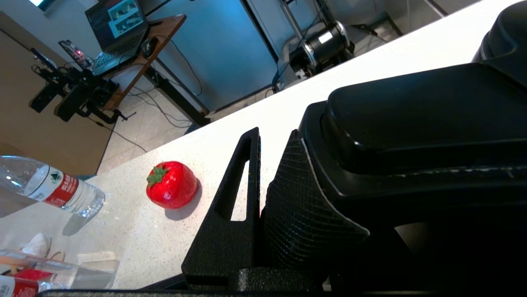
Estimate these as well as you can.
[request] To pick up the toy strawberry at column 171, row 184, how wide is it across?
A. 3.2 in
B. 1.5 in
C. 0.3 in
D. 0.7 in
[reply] A. 3.2 in
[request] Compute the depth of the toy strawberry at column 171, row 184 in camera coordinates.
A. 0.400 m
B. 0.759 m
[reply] A. 0.400 m
